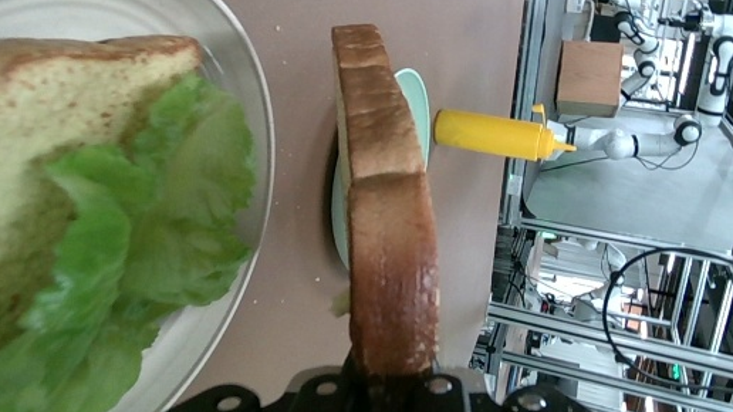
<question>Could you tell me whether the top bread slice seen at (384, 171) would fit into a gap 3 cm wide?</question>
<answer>yep</answer>
